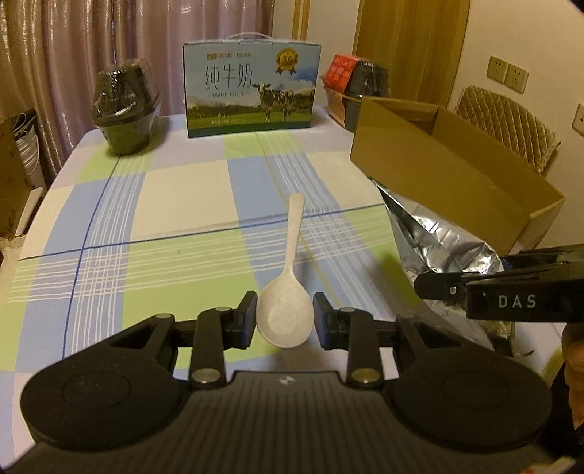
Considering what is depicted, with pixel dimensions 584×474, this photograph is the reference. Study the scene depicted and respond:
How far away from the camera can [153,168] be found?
433 millimetres

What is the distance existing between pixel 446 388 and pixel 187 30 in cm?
156.4

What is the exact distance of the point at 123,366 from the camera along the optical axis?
5.7cm

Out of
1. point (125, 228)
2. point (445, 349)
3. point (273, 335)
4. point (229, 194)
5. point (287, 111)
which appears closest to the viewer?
point (445, 349)

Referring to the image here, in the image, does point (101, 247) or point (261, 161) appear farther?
point (261, 161)

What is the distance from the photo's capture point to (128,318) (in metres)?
0.235

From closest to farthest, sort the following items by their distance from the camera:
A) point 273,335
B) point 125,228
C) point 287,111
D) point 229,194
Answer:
point 273,335 < point 125,228 < point 229,194 < point 287,111

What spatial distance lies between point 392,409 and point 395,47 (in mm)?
944

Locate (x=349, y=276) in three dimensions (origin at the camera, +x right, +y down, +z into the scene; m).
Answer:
(0.069, 0.050, 0.303)

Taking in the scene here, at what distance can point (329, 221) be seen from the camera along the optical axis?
37.0 centimetres

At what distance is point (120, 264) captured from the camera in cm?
28.1

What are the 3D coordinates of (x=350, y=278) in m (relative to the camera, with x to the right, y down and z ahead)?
(0.070, 0.051, 0.302)

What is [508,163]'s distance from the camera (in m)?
0.361

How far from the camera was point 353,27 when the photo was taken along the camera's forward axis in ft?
2.028

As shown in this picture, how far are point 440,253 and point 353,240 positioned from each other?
0.173m

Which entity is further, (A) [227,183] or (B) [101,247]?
(A) [227,183]

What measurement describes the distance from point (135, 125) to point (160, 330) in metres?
0.477

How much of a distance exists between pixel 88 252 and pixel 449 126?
676 millimetres

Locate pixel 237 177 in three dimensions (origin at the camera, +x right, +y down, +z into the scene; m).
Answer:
(-0.082, -0.090, 0.430)

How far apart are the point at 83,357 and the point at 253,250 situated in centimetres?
26.7

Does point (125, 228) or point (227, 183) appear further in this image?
point (227, 183)

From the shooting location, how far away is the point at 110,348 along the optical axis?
62mm

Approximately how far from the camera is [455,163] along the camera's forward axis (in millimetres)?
276
